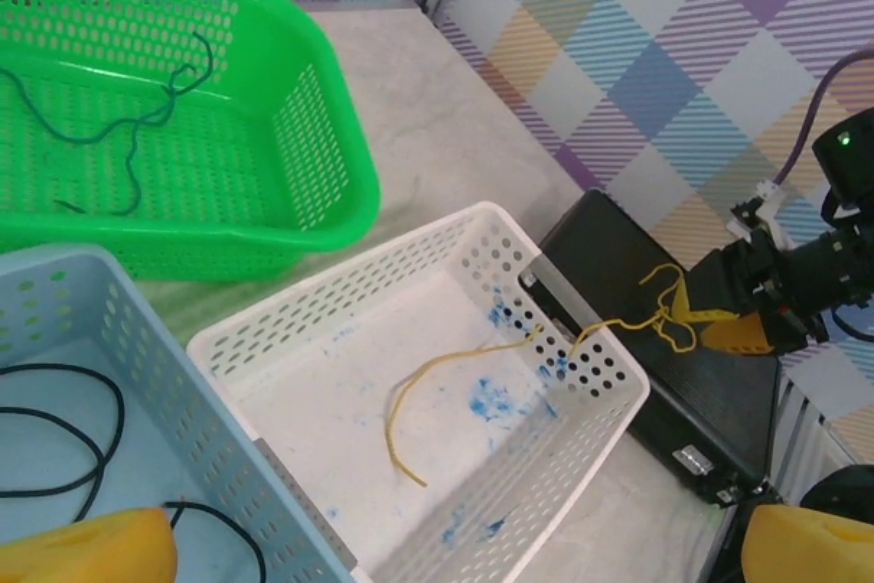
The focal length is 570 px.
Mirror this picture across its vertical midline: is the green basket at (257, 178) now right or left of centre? right
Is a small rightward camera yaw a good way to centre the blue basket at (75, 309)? no
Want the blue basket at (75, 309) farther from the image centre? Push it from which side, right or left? right
